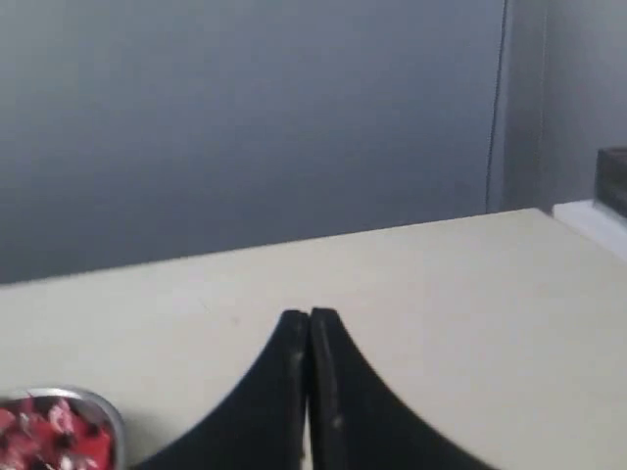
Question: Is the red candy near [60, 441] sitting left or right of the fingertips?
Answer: left

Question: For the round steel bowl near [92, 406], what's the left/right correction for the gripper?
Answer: left by 17.5 cm

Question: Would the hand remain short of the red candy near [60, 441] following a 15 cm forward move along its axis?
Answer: yes

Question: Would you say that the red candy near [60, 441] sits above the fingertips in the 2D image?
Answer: no

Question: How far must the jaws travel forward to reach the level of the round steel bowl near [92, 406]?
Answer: 21.6 cm

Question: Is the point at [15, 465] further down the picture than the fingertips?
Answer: yes

